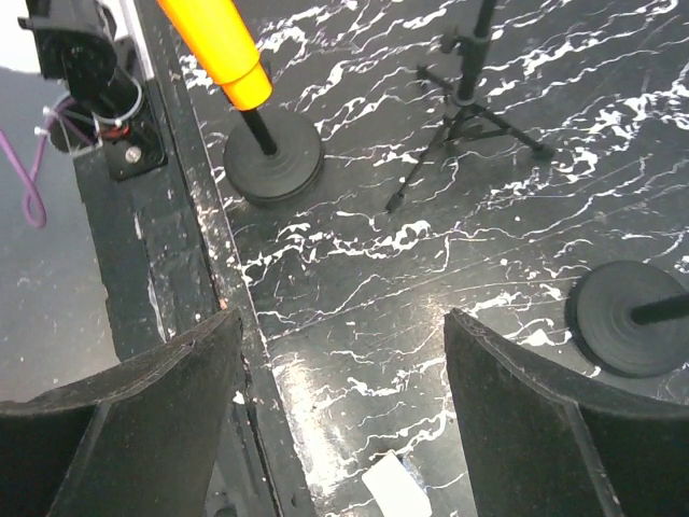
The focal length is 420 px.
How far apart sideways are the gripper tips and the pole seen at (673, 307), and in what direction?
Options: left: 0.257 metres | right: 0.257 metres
right: 0.257 metres
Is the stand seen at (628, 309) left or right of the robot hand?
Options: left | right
right
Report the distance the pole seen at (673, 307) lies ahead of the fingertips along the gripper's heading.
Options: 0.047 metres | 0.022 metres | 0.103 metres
0.103 metres
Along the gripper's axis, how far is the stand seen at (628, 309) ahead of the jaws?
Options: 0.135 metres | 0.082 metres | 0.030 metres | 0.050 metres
0.135 metres
